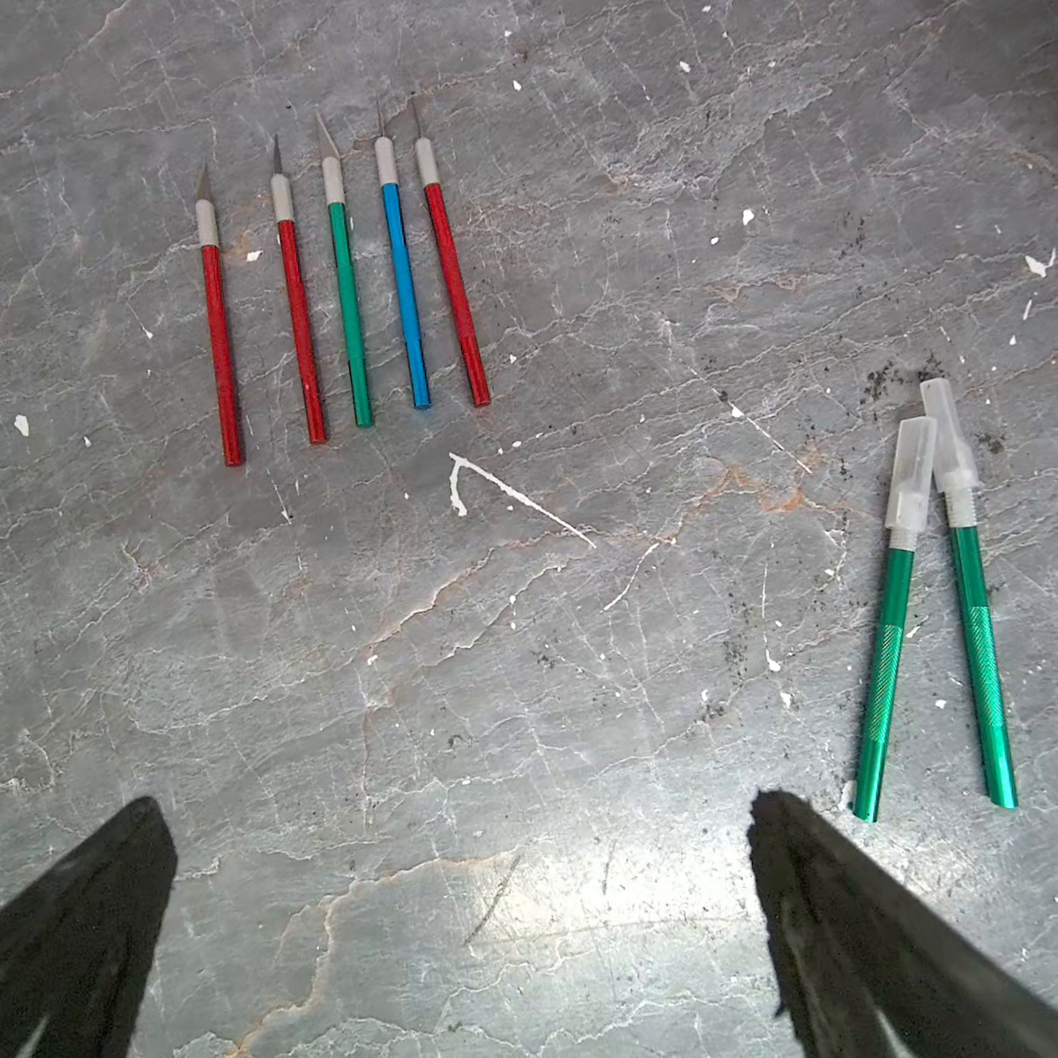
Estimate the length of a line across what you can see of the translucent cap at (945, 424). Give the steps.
True span ≈ 3.9 cm
Edge pixels: (935, 378), (959, 488)
Span in the image = √((959 − 935)² + (488 − 378)²) = 113 px
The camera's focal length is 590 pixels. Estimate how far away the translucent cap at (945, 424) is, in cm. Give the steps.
Depth = focal length × true span / span in the image = 590 × 3.9 / 113 = 20.4 cm
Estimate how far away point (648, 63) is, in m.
0.258
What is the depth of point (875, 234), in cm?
24.1
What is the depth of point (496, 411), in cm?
25.0
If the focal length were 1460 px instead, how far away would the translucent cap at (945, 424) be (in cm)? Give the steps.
Depth = focal length × true span / span in the image = 1460 × 3.9 / 113 = 50.4 cm
